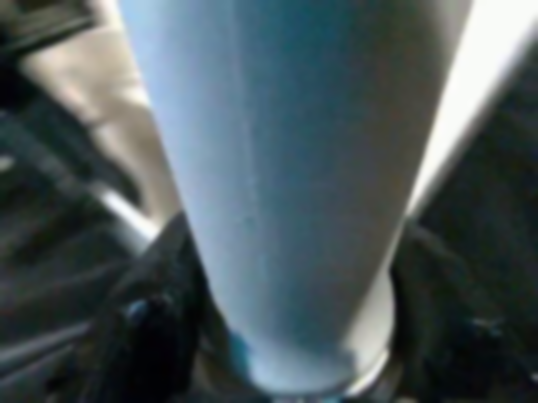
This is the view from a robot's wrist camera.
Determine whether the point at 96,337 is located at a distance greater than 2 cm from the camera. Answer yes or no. Yes.
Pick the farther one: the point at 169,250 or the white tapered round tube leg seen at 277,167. The point at 169,250.
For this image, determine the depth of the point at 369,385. 7.9 cm.
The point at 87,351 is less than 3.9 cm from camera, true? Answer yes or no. No.
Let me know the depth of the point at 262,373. 7.8 cm.
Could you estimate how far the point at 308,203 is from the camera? 4.8 cm.
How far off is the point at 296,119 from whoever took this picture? 4.0 cm.
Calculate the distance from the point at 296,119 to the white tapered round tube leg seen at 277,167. 0.7 cm.
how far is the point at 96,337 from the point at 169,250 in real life 2.4 cm.
